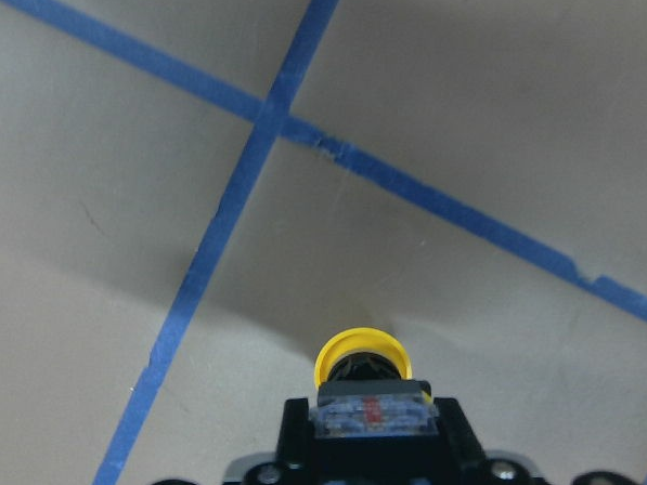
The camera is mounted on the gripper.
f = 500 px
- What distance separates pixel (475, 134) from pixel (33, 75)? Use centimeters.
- 18.3 cm
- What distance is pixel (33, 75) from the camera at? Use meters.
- 0.205 m
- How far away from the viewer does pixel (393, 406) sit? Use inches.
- 5.7 in
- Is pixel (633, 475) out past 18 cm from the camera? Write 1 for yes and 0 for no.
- 1
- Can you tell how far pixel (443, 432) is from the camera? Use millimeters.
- 136 mm
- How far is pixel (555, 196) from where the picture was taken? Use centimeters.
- 21.8 cm
